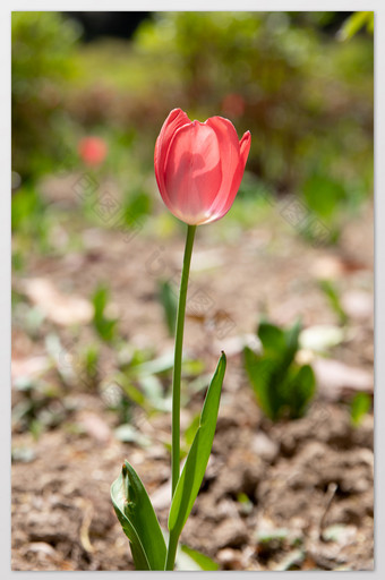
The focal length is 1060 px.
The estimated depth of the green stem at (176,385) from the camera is 0.627m.
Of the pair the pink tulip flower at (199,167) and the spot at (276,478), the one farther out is the spot at (276,478).
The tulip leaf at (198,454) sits 0.629m from the camera.
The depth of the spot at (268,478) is 0.886m.
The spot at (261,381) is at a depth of 0.922m.
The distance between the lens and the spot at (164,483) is 0.874m.
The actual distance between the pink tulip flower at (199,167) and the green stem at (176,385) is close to 0.130m.
